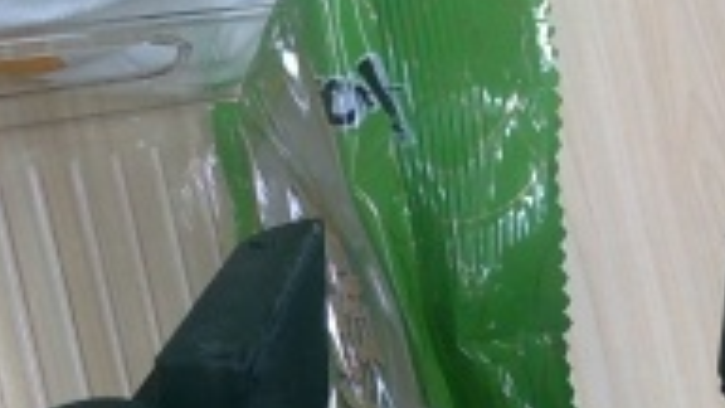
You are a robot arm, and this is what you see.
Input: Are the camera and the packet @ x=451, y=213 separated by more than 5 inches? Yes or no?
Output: no
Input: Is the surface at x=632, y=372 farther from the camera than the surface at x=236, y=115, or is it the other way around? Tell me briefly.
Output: The surface at x=632, y=372 is more distant.
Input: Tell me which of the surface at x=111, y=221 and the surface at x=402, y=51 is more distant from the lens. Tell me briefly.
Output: That's the surface at x=111, y=221.
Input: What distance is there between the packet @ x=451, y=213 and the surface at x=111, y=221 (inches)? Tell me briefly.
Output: roughly 5.8 inches
